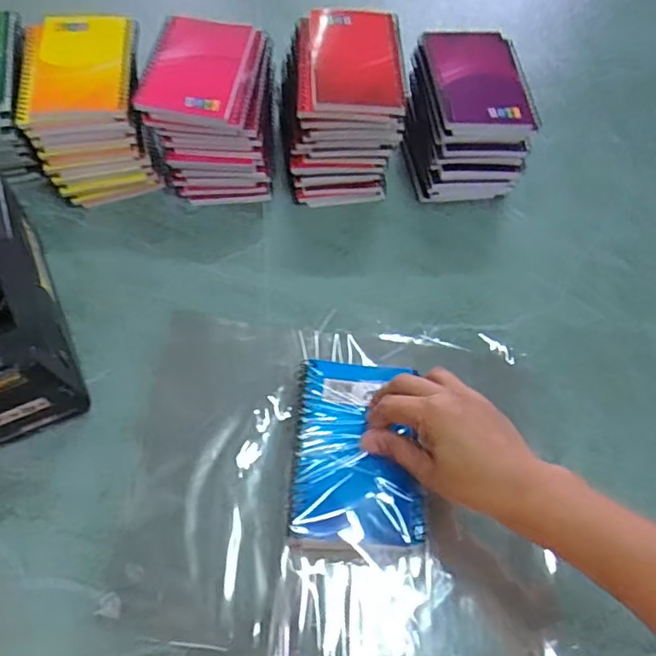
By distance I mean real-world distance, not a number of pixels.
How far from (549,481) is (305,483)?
0.529ft

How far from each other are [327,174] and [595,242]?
0.282 m

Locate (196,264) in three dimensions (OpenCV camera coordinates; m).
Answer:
(-0.127, -0.061, 0.541)

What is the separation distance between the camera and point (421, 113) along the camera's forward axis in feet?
1.952

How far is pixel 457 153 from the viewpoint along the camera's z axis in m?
0.530

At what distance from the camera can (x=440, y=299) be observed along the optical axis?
0.537 meters

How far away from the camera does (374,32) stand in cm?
53.3

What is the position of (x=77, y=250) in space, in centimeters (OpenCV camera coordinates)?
(-23.8, -7.4, 53.3)

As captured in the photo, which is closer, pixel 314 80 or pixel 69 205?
pixel 314 80

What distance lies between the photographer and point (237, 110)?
19.71 inches

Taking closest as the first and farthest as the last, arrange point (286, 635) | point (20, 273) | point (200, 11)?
point (286, 635)
point (20, 273)
point (200, 11)

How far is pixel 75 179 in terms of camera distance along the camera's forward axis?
1.774ft

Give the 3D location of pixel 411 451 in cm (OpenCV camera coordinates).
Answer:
(5.4, 8.0, 36.3)

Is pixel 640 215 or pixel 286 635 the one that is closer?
pixel 286 635

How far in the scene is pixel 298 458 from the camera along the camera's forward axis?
402mm

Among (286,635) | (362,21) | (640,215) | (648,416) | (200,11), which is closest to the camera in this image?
(286,635)

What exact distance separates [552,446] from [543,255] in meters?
0.192

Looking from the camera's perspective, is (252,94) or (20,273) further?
(252,94)

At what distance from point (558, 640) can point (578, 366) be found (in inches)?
8.72

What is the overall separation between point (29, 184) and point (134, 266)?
0.496 ft

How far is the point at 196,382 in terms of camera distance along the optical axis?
1.571 feet

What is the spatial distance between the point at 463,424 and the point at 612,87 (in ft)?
1.890

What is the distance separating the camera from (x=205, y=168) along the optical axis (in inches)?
21.41
